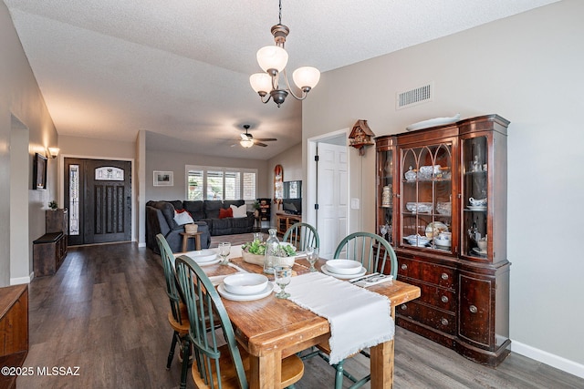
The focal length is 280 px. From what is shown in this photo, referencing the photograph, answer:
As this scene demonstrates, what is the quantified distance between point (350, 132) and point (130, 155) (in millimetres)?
6065

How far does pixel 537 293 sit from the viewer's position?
7.00ft

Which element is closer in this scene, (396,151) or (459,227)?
(459,227)

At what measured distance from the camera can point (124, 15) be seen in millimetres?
2551

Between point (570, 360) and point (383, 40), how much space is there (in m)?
3.04

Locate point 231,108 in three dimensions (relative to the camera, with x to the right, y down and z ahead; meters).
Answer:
(-1.21, -1.71, 5.58)

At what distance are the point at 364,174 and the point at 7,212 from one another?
3.89 metres

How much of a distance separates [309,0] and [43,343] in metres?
3.53

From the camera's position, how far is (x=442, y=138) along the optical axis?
238 centimetres

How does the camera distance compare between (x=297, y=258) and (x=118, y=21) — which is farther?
(x=118, y=21)

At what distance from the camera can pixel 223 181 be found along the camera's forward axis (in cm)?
934

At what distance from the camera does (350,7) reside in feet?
7.55

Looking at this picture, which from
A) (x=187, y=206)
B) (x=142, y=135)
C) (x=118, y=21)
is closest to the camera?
(x=118, y=21)

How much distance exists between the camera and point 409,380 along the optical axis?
1.88 meters

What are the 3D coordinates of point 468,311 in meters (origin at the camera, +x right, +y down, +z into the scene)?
(1.36, 0.90, 2.15)

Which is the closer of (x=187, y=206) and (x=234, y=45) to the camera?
(x=234, y=45)

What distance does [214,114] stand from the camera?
580cm

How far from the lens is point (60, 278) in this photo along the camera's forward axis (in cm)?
404

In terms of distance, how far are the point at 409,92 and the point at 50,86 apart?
531 cm

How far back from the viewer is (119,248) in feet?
20.5

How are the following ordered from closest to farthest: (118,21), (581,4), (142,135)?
1. (581,4)
2. (118,21)
3. (142,135)

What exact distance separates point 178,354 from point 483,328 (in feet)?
7.61

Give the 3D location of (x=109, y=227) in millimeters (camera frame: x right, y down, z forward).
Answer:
(-4464, 801, 6812)
